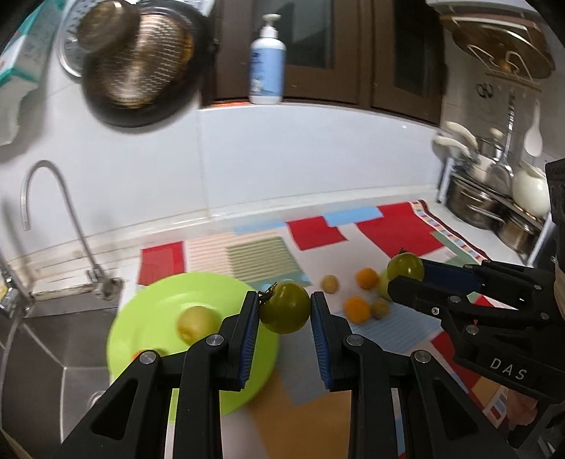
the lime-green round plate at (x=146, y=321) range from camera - 0.248 metres.
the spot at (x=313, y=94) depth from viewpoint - 0.438 metres.
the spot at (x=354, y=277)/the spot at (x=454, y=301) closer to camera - The spot at (x=454, y=301).
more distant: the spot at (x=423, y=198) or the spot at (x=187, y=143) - The spot at (x=423, y=198).
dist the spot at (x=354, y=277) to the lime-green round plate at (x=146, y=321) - 0.320 metres.
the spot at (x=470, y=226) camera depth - 0.520 metres.
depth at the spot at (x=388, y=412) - 0.041 metres.
